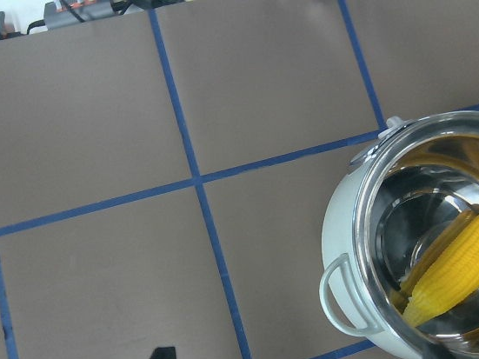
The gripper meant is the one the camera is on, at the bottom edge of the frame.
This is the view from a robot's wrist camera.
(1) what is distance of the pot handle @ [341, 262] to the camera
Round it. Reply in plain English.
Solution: It's roughly 14 inches from the lens.
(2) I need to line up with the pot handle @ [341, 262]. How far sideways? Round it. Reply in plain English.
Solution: About 2 inches to the right, I think.
